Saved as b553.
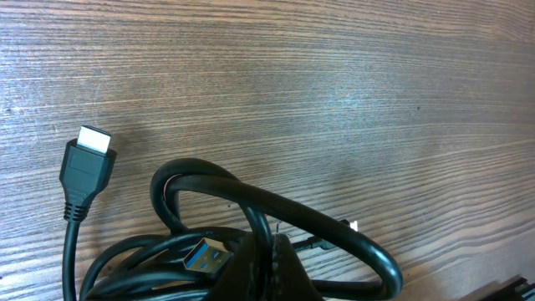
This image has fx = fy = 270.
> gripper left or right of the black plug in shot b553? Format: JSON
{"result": "right"}
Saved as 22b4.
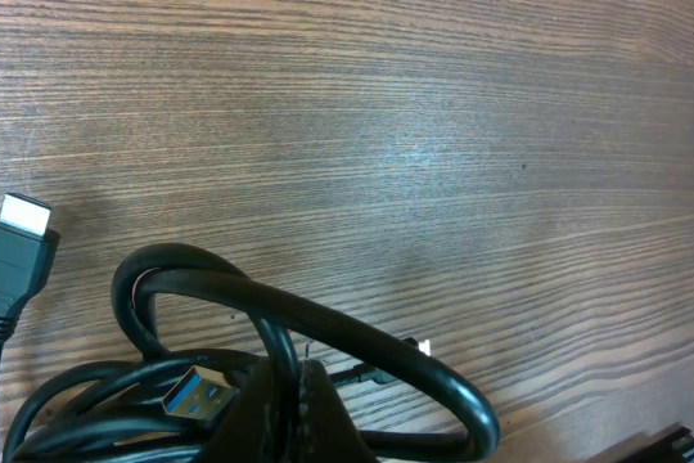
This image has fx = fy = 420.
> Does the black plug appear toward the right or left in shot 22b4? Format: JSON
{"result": "left"}
